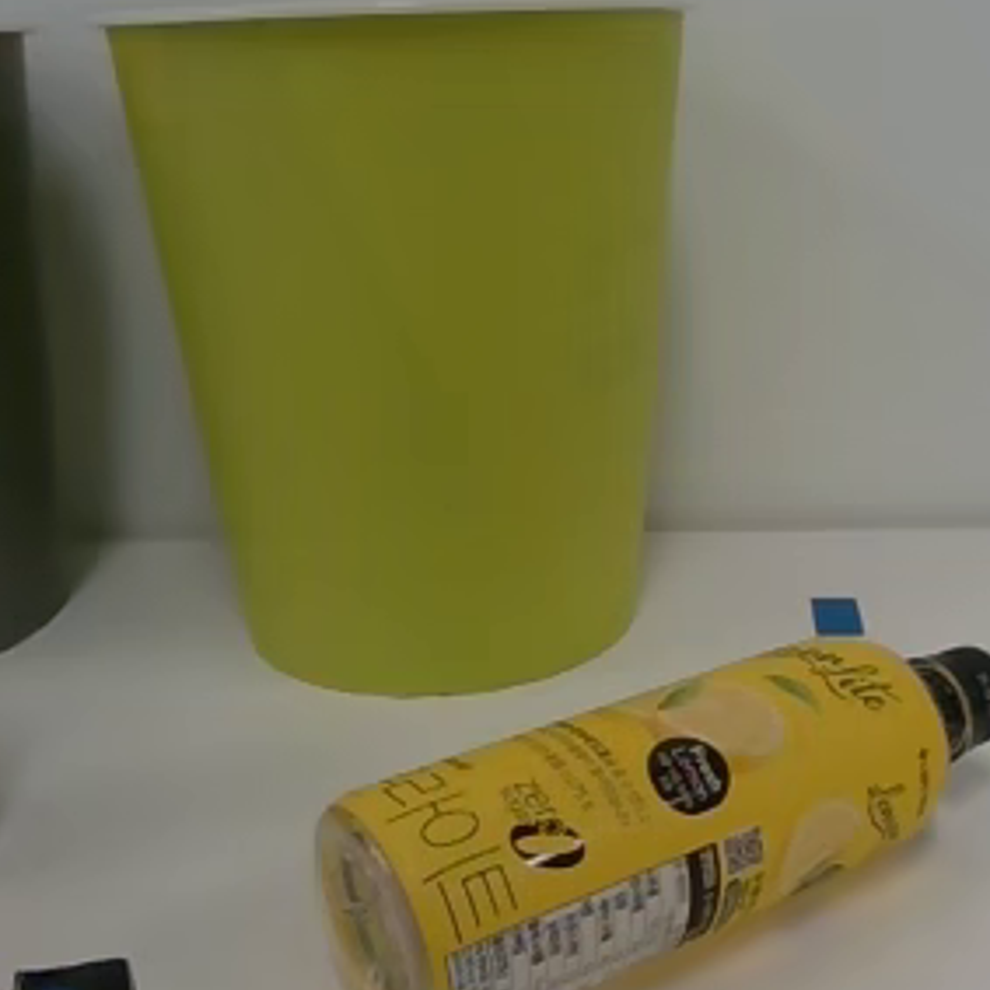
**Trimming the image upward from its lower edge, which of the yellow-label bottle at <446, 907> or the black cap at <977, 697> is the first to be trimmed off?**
The yellow-label bottle.

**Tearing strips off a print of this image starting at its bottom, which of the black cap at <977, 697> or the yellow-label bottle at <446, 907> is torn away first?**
The yellow-label bottle.

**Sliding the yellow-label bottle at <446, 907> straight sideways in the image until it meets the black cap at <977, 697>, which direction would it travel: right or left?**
Right.

